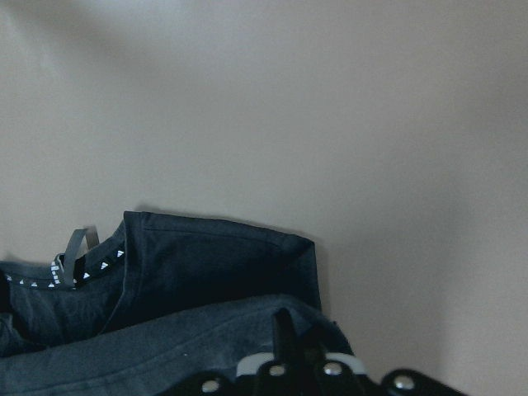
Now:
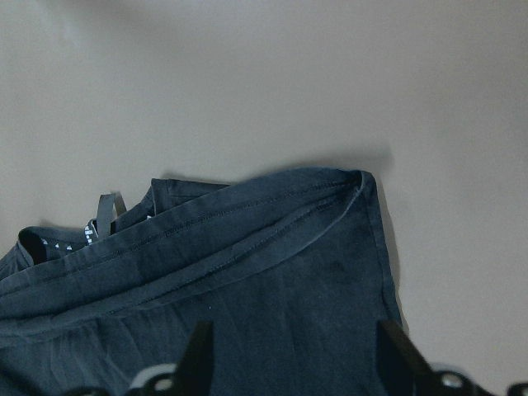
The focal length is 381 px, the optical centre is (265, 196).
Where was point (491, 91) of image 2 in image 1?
[473, 126]
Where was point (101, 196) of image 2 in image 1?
[73, 232]
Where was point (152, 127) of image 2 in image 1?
[127, 157]
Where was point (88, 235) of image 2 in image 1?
[54, 271]
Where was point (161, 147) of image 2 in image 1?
[136, 178]
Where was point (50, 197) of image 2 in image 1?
[18, 229]
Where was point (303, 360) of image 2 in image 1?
out of view
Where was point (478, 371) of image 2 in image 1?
out of view
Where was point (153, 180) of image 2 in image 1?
[125, 213]
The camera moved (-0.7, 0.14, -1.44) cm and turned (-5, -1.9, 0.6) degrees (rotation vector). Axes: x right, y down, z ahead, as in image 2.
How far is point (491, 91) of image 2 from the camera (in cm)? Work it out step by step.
Match in image 1: (473, 126)
Lens distortion: small
Corrected for the turn = (473, 126) rotated by (5, 1.9, -0.6) degrees = (493, 87)
Disparity in y = 87 - 91 = -4 px, too small to triangulate
Depth by eye ≈ 24.1 cm
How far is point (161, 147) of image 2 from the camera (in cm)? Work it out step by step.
Match in image 1: (136, 178)
Lens distortion: small
Corrected for the turn = (136, 178) rotated by (5, 1.9, -0.6) degrees = (149, 146)
Disparity in x = 149 - 161 = -12 px
Pixels from centre = 149 - 265 = -116 px
Depth = (focal length * move right - pixels from centre * move ahead) / disparity = (381 * (-0.7) - (-116) * (-1.44)) / (-12) = (-266.7 - 167.04) / (-12) = -433.74 / (-12) = 36.1 cm
